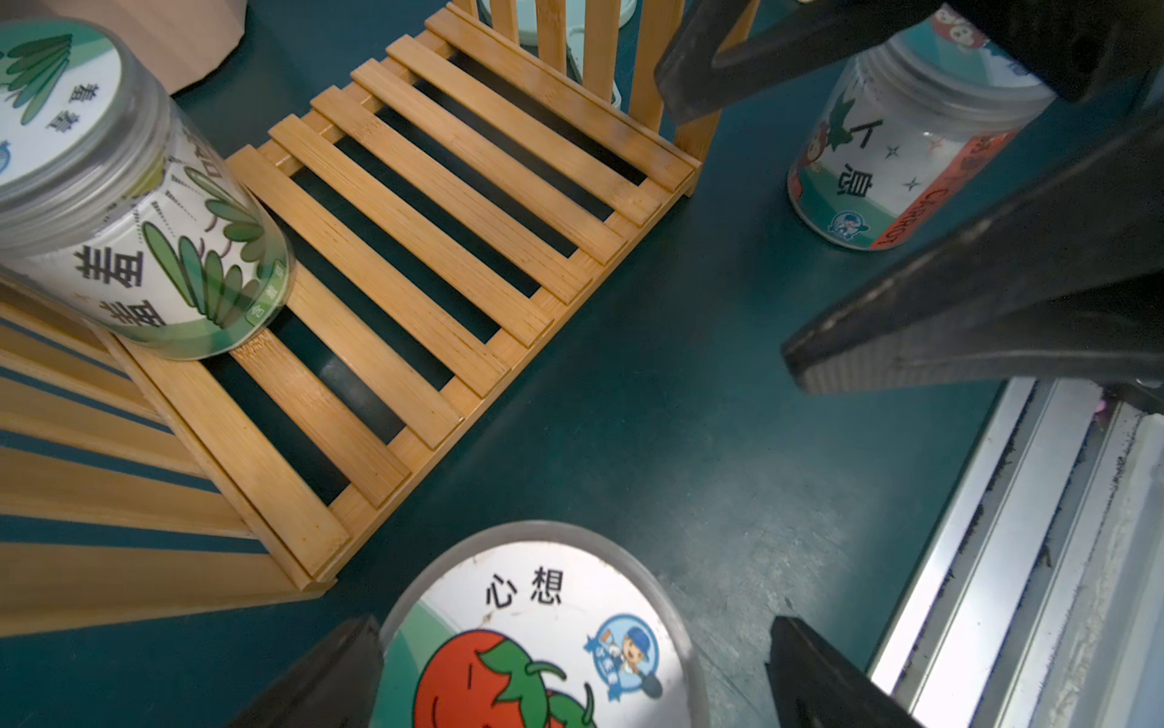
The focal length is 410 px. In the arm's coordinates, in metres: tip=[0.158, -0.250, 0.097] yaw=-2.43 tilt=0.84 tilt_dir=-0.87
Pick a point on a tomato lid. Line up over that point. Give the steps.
Tomato lid: pixel (536, 636)
Spot straight below the gripper: (574, 628)
Gap right in the image ≈ -0.009 m
Gap up in the image ≈ -0.001 m
Image right, in the arm's axes = (cos(yaw), sin(yaw)) = (cos(-2.43), sin(-2.43)) = (-0.757, -0.653)
Image up, in the arm's axes = (-sin(yaw), cos(yaw)) = (0.653, -0.757)
Move = gap right * image right + gap up * image up = -0.009 * (-0.757, -0.653) + (-0.001) * (0.653, -0.757) = (0.006, 0.007) m
Target = tip + move = (0.158, -0.250) + (0.006, 0.007) = (0.164, -0.243) m
Length of the move = sqrt(0.006^2 + 0.007^2) = 0.009 m
Lined up already (within 0.02 m)? 0.009 < 0.02, so yes
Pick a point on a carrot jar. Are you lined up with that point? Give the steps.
Carrot jar: pixel (895, 150)
Spot straight below the gripper: (574, 628)
Gap right in the image ≈ 0.144 m
Gap up in the image ≈ 0.174 m
Image right, in the arm's axes = (cos(yaw), sin(yaw)) = (cos(-2.43), sin(-2.43)) = (-0.757, -0.653)
Image up, in the arm's axes = (-sin(yaw), cos(yaw)) = (0.653, -0.757)
Move = gap right * image right + gap up * image up = 0.144 * (-0.757, -0.653) + 0.174 * (0.653, -0.757) = (0.005, -0.226) m
Target = tip + move = (0.158, -0.250) + (0.005, -0.226) = (0.163, -0.476) m
Length of the move = sqrt(0.005^2 + (-0.226)^2) = 0.226 m
Lined up (within 0.02 m)? 0.226 >= 0.02, so no
